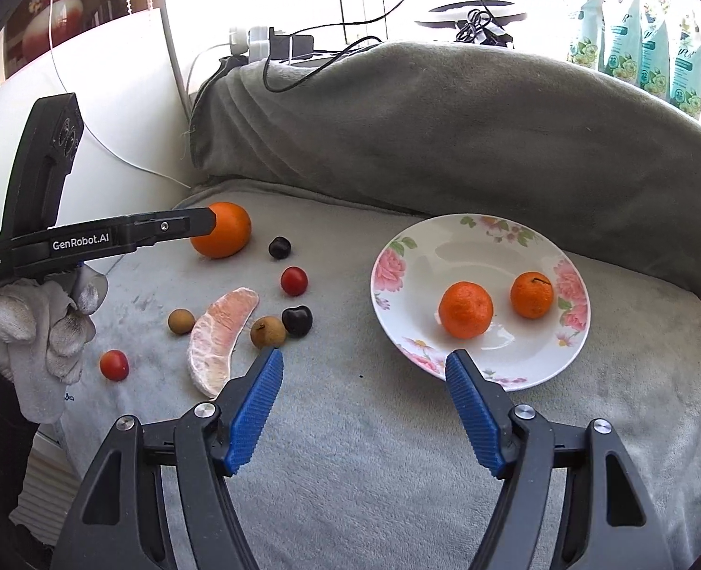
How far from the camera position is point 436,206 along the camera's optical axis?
1.000 ft

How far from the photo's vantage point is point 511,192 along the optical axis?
0.812 feet

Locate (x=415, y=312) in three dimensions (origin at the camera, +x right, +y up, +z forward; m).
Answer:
(0.049, -0.021, 0.219)

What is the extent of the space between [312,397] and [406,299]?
103mm

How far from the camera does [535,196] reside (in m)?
0.236

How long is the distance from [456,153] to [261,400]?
258 mm

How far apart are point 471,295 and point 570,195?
160mm

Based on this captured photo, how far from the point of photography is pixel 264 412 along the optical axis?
0.299ft

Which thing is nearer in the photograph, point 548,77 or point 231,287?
point 548,77

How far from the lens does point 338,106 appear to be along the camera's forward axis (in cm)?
25.5

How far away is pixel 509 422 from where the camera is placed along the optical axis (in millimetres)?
66

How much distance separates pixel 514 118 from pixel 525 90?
3.0cm

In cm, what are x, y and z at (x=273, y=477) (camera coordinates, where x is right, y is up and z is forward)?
(-5.0, -12.3, 15.2)

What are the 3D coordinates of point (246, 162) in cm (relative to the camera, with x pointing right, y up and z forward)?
(-16.2, 18.7, 40.4)

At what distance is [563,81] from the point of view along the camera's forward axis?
148mm

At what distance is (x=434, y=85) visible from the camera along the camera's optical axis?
0.665 feet

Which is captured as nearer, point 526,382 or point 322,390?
point 526,382

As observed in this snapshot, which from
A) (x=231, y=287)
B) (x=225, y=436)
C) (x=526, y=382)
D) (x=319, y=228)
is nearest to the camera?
(x=225, y=436)

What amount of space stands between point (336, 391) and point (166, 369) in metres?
0.158

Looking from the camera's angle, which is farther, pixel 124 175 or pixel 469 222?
pixel 124 175

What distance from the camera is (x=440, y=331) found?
0.208 m

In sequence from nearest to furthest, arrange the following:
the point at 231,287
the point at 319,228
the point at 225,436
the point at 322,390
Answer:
1. the point at 225,436
2. the point at 322,390
3. the point at 231,287
4. the point at 319,228
